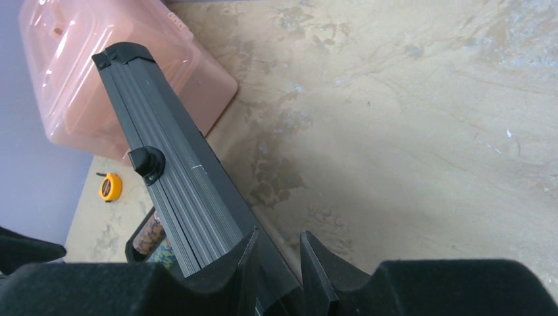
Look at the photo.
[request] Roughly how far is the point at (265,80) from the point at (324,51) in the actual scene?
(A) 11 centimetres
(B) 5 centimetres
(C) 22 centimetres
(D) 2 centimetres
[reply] A
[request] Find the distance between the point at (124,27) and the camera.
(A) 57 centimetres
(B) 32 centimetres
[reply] B
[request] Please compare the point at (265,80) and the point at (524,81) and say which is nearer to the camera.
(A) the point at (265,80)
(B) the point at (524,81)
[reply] B
